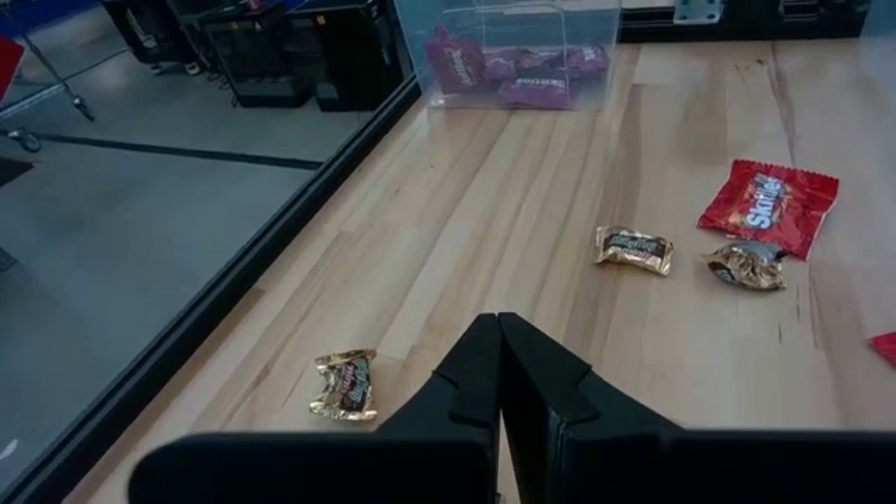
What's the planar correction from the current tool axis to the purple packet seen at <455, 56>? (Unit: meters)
Move the gripper 0.007 m to the left and 0.091 m up.
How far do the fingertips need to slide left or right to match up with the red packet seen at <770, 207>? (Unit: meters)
Something like 0.217 m to the right.
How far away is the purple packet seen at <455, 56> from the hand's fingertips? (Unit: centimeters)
My estimate: 44.7 cm.
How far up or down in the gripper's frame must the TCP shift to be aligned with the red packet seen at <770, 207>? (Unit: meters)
The gripper's vertical error to the red packet seen at <770, 207>, expressed in its own frame, is 0.021 m down.
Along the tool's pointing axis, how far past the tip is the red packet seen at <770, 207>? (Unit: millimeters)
Still 216 mm.
